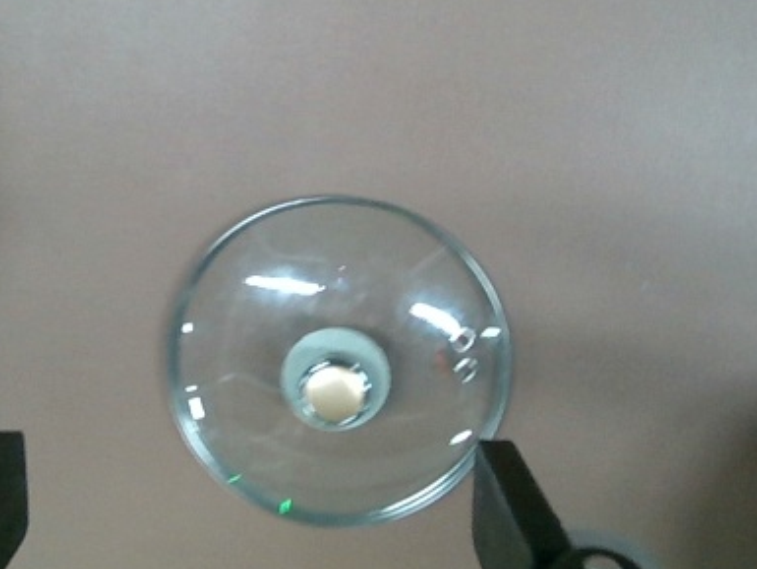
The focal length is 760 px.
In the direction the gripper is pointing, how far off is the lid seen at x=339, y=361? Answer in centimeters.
Something like 31.8 cm.
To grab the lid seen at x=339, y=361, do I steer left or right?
Easy: right.
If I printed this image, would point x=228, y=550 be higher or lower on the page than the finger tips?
In the image, point x=228, y=550 appears lower than the finger tips.
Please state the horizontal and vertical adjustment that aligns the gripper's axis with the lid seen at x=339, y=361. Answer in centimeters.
You'd move 3.5 cm right and 7.4 cm down.
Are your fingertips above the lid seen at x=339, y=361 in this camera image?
No.
